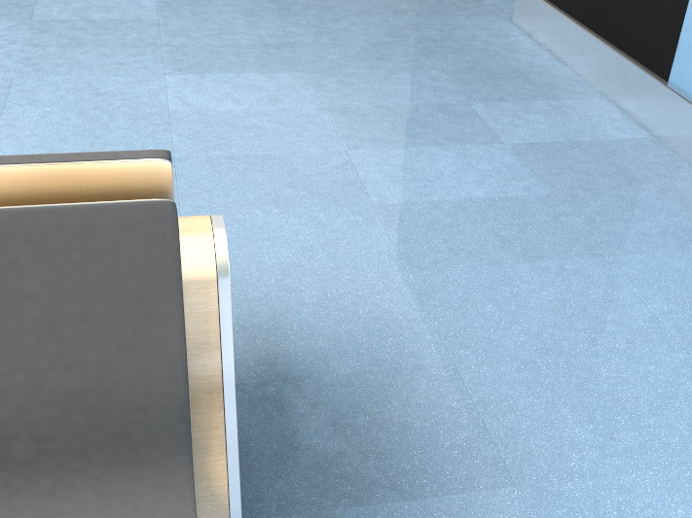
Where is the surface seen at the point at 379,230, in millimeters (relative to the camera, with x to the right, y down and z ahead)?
(122, -104, 3176)

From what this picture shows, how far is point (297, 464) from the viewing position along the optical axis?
2.16 meters

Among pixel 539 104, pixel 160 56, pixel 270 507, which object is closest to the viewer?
pixel 270 507

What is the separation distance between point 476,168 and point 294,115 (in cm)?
94

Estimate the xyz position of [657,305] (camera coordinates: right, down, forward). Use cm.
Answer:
(103, 15, 285)

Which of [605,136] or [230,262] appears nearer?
[230,262]

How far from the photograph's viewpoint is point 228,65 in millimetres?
4589

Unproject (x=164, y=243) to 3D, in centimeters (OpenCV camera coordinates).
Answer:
(-30, -3, 144)

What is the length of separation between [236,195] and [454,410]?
1.39 m

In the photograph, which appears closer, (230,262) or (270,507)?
(270,507)

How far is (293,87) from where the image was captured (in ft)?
14.3

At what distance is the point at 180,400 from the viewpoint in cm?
150

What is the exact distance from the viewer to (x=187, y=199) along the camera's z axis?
330 cm

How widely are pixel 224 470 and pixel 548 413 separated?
1.09m

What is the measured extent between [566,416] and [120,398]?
1.35 metres

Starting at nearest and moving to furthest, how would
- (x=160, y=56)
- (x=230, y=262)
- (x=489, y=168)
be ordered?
(x=230, y=262) < (x=489, y=168) < (x=160, y=56)

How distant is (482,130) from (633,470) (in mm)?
2152

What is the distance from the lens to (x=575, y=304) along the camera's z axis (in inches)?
112

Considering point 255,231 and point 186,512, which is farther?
point 255,231

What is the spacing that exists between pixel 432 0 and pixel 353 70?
1603 mm

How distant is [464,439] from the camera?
227 cm

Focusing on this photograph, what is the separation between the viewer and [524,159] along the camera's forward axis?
3774 mm

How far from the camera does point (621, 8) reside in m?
4.98
